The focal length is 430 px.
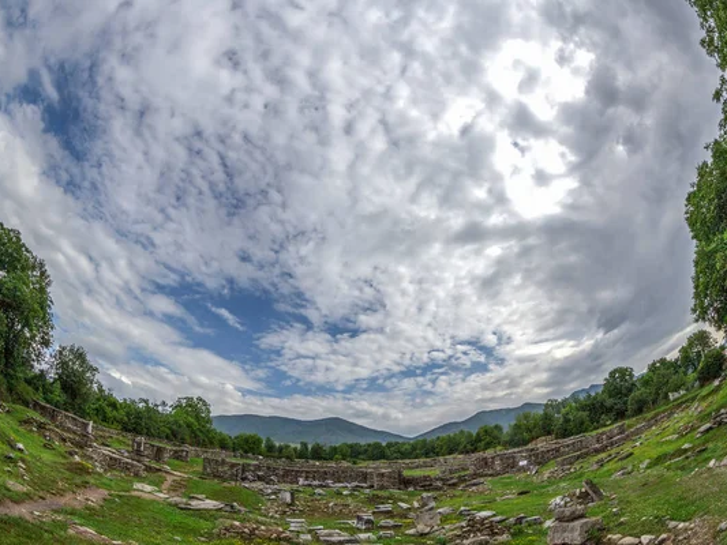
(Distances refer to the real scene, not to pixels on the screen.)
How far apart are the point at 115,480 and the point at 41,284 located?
133 feet

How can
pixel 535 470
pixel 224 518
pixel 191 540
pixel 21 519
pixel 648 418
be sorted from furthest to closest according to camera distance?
pixel 648 418 > pixel 535 470 > pixel 224 518 > pixel 191 540 > pixel 21 519

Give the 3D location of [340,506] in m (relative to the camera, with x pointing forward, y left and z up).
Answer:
(40.62, 2.24, -21.87)

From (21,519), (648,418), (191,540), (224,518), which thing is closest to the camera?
(21,519)

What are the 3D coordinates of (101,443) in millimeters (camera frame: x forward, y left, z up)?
(49787, 30650, -19963)

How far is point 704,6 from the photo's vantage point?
17.8 metres

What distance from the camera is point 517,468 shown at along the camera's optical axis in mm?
58655

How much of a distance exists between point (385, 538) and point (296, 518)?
9.73m

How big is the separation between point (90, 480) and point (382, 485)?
35.7 meters

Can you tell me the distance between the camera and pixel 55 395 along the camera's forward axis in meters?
64.9

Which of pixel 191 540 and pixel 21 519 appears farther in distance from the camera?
pixel 191 540

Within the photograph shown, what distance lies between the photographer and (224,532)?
81.4 feet

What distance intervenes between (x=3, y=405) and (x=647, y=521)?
5142 cm

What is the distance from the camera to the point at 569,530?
17.1 m

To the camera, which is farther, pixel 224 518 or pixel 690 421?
pixel 690 421

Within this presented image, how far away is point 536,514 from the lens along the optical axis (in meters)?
24.6

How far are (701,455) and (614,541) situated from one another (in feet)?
40.5

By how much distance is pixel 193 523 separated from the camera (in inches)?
1011

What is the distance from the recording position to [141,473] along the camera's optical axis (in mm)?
38704

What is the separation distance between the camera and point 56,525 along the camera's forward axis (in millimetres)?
17107

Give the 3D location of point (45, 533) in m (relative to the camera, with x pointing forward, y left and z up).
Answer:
(15.46, 11.59, -9.50)

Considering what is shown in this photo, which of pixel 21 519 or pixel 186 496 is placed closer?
pixel 21 519

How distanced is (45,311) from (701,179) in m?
73.8
